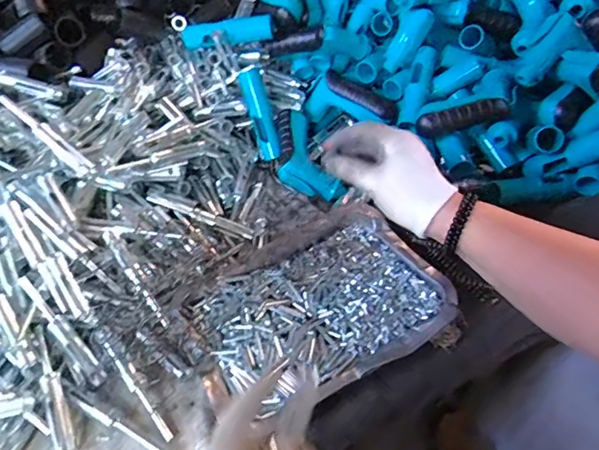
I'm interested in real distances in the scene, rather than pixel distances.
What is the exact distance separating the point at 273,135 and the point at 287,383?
344 mm

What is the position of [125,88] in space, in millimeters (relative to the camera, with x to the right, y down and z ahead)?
(-220, -172, 634)

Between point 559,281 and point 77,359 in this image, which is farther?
point 77,359

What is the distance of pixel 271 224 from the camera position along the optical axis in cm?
60.4

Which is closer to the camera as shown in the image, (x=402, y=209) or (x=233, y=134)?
(x=402, y=209)

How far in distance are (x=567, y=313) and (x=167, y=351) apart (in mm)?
366

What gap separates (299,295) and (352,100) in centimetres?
28.5

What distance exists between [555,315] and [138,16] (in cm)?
61.6

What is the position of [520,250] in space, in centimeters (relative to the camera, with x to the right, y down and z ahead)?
(19.8, 2.3, 44.8)

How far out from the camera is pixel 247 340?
479mm

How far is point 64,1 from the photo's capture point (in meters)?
0.651

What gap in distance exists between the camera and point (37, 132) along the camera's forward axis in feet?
1.815

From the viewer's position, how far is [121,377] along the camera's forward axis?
47.6cm

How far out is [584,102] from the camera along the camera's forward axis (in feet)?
1.943

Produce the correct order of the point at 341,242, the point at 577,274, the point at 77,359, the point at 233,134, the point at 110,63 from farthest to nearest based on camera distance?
1. the point at 233,134
2. the point at 110,63
3. the point at 341,242
4. the point at 77,359
5. the point at 577,274

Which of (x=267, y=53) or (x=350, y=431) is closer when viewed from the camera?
(x=350, y=431)

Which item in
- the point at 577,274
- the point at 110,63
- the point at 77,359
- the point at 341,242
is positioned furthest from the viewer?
the point at 110,63

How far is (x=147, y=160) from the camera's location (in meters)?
0.593

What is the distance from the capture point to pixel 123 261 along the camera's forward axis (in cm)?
51.5

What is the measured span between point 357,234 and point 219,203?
0.190 m

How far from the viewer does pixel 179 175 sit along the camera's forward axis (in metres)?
0.628

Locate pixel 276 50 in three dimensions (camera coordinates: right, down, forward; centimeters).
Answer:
(-3.2, -23.9, 68.5)

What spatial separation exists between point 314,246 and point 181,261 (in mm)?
149
